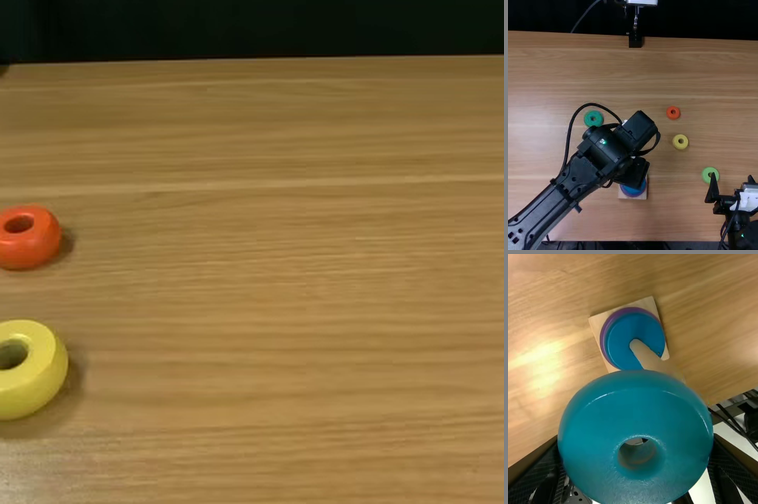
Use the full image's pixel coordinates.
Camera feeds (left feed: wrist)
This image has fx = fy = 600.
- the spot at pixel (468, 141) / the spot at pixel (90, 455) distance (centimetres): 35.7
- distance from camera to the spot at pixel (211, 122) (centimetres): 48.5
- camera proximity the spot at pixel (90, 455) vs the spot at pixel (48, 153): spot at pixel (90, 455)
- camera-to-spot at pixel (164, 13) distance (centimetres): 65.1
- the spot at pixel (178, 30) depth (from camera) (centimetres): 66.2
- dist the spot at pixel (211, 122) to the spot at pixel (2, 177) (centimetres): 16.5
